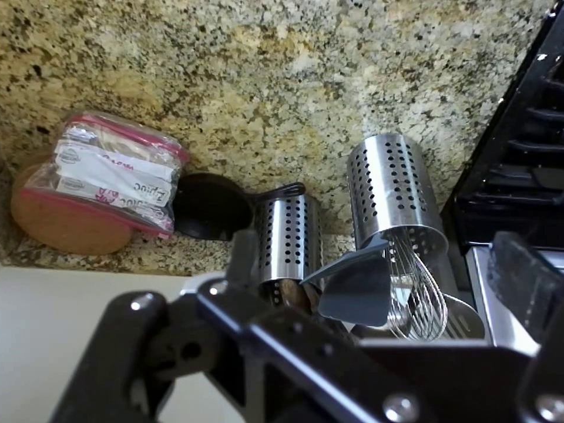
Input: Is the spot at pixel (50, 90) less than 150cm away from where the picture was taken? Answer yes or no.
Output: yes
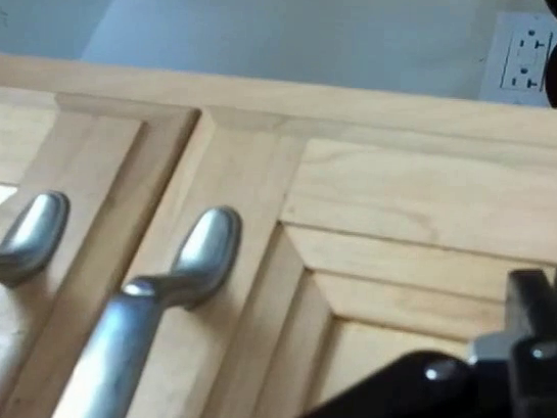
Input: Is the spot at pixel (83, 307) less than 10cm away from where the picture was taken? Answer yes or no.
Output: no
